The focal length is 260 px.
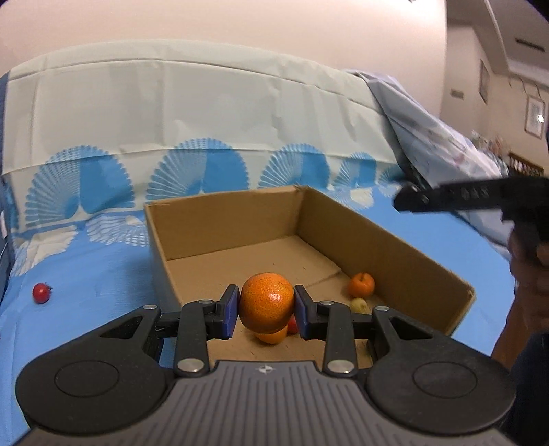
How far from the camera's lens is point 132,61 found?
0.423m

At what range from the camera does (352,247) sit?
15.40 inches

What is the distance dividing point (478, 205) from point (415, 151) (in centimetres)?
103.7

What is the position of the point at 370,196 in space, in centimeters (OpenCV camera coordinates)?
(36.0, -11.9, 84.4)

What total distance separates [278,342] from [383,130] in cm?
98.3

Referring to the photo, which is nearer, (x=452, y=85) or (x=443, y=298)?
(x=443, y=298)

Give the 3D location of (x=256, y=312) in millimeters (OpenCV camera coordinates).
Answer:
(-6, 42, 127)

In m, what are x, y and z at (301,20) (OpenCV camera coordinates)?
(0.130, -0.798, 0.722)

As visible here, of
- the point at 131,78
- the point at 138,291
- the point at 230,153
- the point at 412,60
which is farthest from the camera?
the point at 412,60

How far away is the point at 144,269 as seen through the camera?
394mm

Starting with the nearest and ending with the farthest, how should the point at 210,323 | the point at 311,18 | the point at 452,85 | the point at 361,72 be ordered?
the point at 210,323, the point at 311,18, the point at 361,72, the point at 452,85

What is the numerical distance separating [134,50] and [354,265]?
64.7 cm

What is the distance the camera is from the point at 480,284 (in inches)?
17.09

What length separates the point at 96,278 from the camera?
350 millimetres

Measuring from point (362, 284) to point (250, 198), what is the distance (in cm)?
22.1

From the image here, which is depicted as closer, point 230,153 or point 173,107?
point 173,107

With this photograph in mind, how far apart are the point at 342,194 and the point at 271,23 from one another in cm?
66.3

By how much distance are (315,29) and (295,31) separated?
108 millimetres

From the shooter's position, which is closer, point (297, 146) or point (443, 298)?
point (443, 298)

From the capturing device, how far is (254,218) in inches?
17.25

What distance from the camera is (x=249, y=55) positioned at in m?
0.577

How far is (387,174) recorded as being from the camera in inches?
40.30

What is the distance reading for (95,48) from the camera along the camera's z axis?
36.5 centimetres
